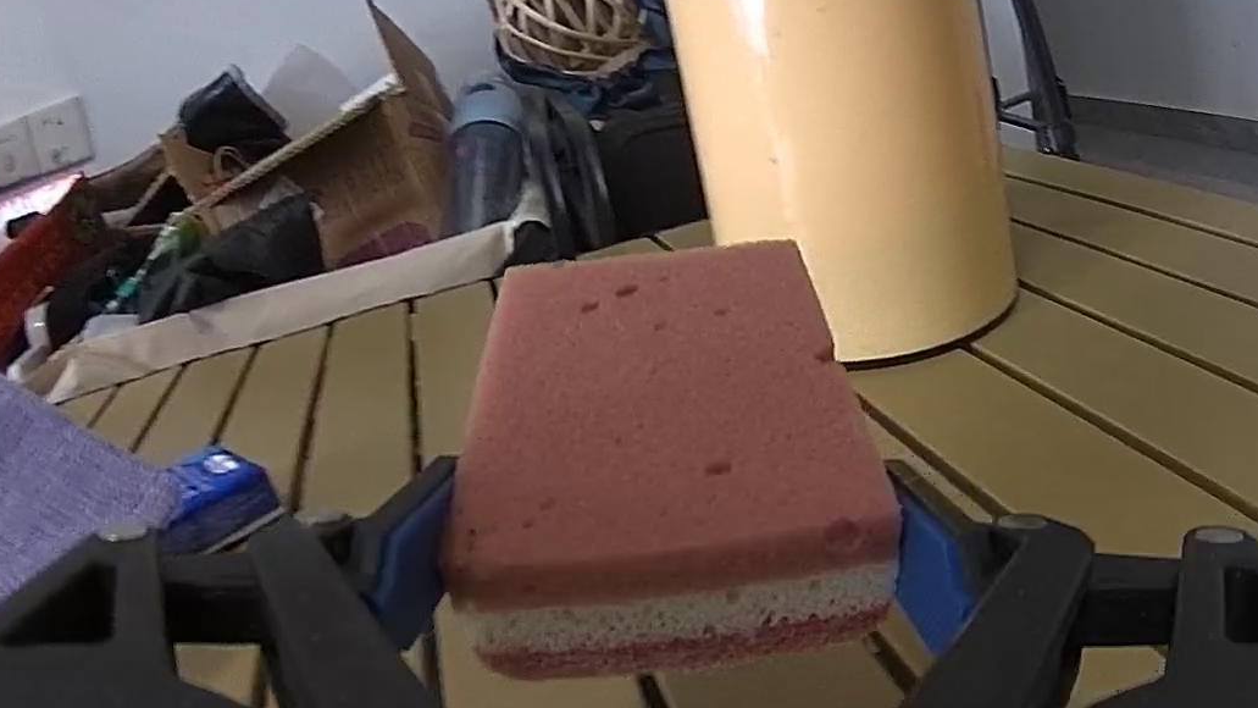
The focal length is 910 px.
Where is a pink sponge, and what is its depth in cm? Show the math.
Pixel: (665, 432)
Edges: (454, 485), (871, 439)
Size in pixels = √((871 - 454)² + (485 - 439)²) = 420 px
Actual size ≈ 6.2 cm
Depth = focal length × actual size / size in pixels = 910 × 6.2 / 420 = 13.4 cm
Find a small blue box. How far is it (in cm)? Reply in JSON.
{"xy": [220, 481], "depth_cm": 33.7}
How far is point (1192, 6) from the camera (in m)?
2.05
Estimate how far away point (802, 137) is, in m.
0.36
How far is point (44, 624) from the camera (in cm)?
6.8
